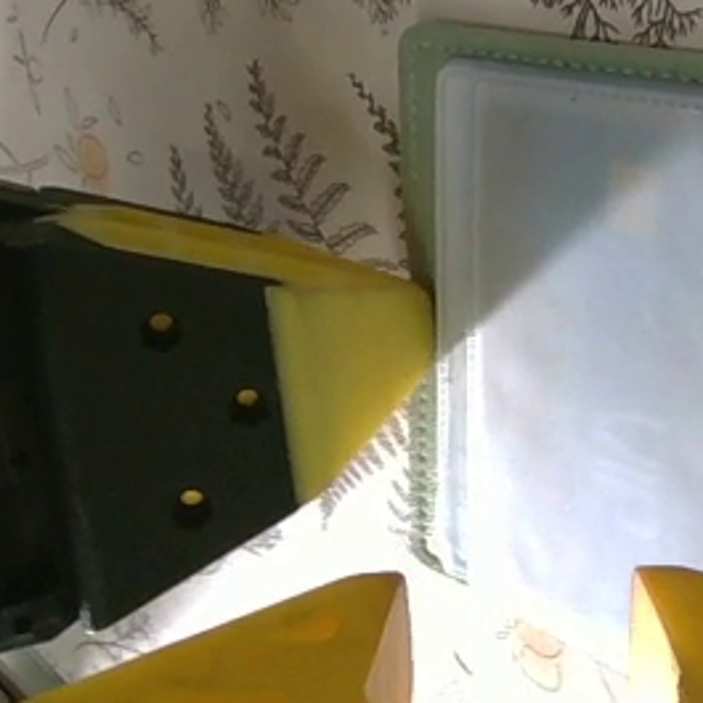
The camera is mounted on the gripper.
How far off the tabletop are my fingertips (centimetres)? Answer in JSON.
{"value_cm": 7}
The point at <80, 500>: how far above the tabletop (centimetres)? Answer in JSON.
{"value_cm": 7}
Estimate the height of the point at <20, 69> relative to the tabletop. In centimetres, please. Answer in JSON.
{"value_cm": 0}
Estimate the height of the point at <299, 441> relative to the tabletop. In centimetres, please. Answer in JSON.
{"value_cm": 4}
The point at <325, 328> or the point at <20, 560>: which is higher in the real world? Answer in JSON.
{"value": "point at <20, 560>"}
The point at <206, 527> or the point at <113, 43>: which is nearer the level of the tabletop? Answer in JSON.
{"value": "point at <113, 43>"}
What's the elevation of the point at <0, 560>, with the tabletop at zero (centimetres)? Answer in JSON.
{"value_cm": 8}
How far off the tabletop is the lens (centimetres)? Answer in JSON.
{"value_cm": 13}
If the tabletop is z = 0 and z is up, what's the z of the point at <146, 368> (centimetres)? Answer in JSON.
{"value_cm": 6}
